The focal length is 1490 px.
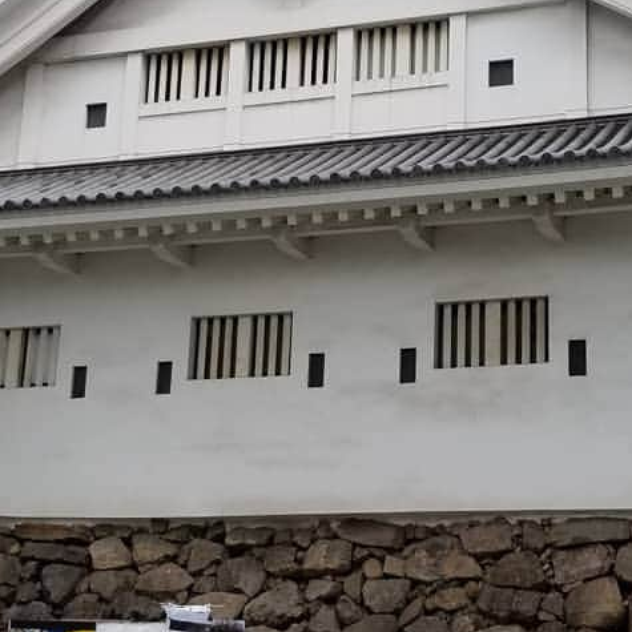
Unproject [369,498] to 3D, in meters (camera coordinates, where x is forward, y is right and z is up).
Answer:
(11.68, 0.42, -1.40)

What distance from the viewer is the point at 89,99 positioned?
1396cm

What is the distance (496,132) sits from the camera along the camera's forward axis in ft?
40.1

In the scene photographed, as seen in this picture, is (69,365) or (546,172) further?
(69,365)

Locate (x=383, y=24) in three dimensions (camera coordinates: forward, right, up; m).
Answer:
(12.91, 0.59, 2.55)

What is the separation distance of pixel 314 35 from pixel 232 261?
89.1 inches

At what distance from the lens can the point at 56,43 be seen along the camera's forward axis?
46.1 ft

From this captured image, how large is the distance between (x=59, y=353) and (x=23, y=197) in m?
1.42

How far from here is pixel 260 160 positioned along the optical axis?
12.8m

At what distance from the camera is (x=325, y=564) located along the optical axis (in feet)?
38.6

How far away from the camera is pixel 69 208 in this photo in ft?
39.2

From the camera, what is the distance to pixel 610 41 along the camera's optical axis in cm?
1202

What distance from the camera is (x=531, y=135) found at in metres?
11.8

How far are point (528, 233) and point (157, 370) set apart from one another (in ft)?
11.0

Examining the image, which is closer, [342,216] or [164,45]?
[342,216]

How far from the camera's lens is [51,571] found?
12.7 m

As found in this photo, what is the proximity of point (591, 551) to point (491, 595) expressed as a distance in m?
0.81

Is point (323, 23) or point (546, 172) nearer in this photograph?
point (546, 172)

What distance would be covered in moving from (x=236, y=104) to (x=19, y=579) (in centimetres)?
443

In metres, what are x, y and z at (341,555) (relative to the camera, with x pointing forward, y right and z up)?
(11.73, 0.20, -1.83)

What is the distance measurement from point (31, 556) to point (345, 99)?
465cm
